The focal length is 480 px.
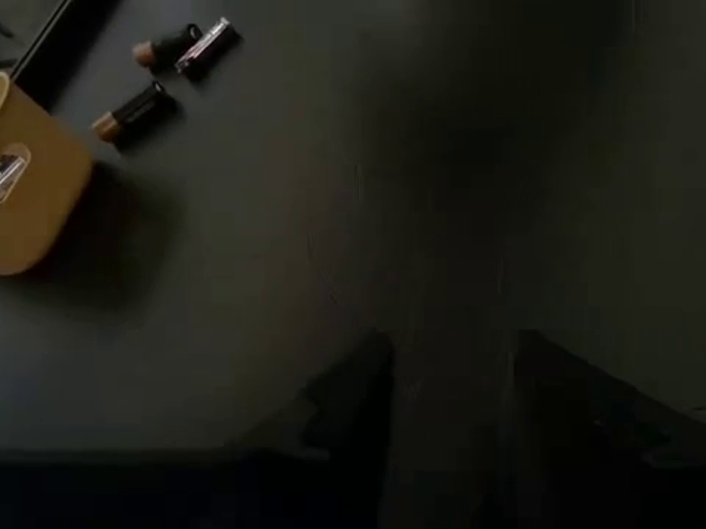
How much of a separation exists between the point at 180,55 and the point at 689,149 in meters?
0.30

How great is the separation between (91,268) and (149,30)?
0.20 meters

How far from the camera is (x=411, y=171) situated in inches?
7.54

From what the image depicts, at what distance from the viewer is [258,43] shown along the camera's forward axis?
11.33 inches

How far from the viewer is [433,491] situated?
137 mm

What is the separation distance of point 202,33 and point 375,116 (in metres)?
0.18

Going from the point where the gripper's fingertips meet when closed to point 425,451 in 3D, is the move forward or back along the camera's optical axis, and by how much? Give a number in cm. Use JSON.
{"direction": "forward", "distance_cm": 3.5}

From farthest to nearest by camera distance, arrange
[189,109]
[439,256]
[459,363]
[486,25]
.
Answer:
[189,109]
[486,25]
[439,256]
[459,363]

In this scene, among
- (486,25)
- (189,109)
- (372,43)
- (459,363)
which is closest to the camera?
(459,363)

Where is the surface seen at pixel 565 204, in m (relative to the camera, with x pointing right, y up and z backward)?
(0.072, 0.020, -0.154)

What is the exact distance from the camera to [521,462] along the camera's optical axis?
0.13 meters

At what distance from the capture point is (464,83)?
0.652 ft

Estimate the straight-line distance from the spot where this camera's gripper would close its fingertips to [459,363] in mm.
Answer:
45

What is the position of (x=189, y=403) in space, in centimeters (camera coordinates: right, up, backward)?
(-6.4, -5.5, -19.5)

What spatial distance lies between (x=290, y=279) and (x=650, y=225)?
13.2 centimetres

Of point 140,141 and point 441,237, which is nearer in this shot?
point 441,237

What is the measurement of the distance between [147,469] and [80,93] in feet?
1.33

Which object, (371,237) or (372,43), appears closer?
(371,237)

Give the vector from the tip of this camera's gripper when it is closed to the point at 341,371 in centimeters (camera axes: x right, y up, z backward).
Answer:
(-2.4, 0.1, 2.2)

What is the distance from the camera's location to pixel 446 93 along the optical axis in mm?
201

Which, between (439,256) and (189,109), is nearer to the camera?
(439,256)

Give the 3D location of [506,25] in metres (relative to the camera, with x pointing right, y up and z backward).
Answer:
(0.067, 0.104, -0.202)

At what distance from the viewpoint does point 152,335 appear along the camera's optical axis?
0.728 ft

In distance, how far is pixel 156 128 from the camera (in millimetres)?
299

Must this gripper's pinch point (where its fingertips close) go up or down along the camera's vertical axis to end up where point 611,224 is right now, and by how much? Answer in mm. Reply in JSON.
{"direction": "up", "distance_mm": 33}

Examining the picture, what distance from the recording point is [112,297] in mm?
248

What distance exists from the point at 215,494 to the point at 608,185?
0.504 ft
